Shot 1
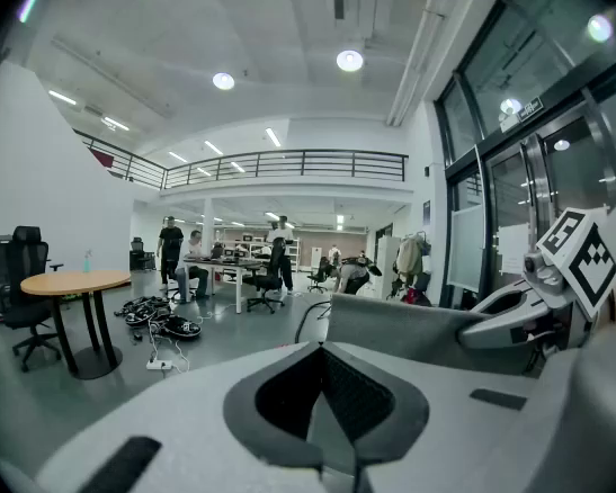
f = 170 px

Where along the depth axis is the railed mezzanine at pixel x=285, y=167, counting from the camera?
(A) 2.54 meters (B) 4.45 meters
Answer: B
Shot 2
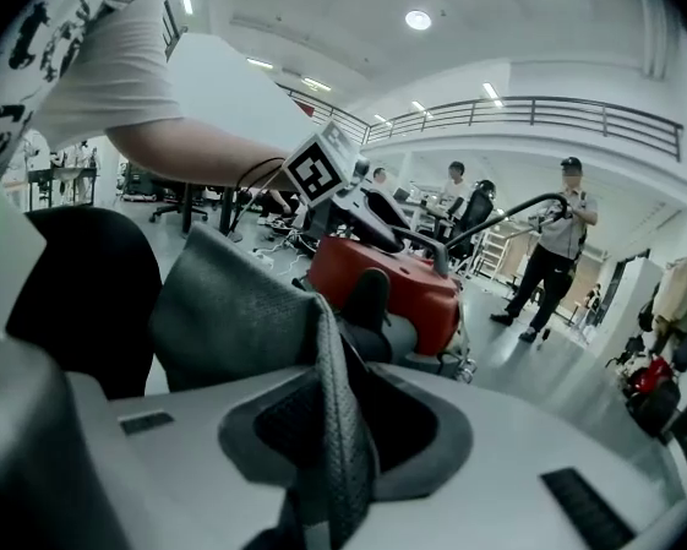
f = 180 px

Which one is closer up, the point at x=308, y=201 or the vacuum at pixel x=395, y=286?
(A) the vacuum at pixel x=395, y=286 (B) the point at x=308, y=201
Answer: A
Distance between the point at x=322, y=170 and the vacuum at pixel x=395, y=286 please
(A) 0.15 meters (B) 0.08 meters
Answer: A
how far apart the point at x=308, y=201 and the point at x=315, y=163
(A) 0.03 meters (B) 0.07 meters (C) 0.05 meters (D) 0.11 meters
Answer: C
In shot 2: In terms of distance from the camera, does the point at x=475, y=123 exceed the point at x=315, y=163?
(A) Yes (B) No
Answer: A
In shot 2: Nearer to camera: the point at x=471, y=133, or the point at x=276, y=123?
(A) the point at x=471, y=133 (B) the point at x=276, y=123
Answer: A
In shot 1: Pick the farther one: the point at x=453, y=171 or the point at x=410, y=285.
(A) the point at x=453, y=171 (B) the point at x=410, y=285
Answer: B
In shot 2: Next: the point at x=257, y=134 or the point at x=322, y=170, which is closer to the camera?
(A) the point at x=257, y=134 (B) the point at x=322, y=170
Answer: B
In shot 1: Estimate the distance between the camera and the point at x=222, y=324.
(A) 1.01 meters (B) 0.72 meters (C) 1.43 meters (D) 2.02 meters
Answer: D
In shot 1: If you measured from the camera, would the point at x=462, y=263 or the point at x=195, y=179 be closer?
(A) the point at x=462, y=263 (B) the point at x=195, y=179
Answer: A
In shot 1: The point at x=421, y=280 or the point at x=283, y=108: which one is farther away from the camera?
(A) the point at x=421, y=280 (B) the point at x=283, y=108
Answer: B
